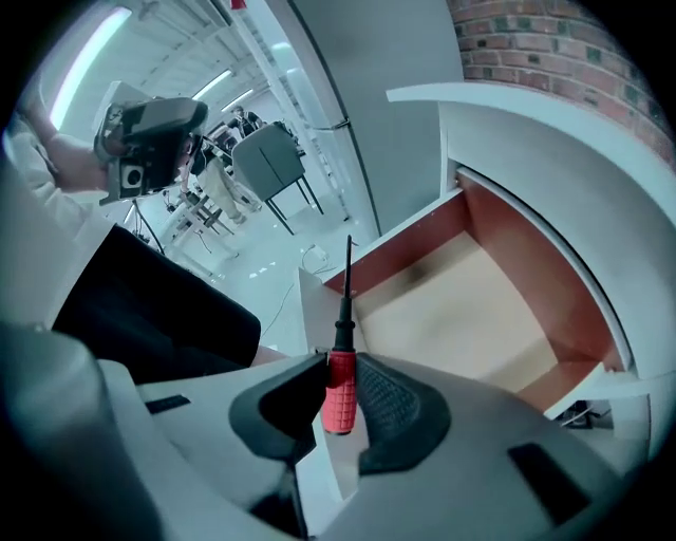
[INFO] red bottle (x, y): can't see any red bottle
[INFO] pixel of the open drawer: (465, 306)
[INFO] distance between pixel (316, 175) and pixel (350, 174): 1790 millimetres
[INFO] dist the screwdriver @ (338, 393) to pixel (210, 277): 2326 millimetres
[INFO] pixel (370, 130) z-depth: 401 millimetres
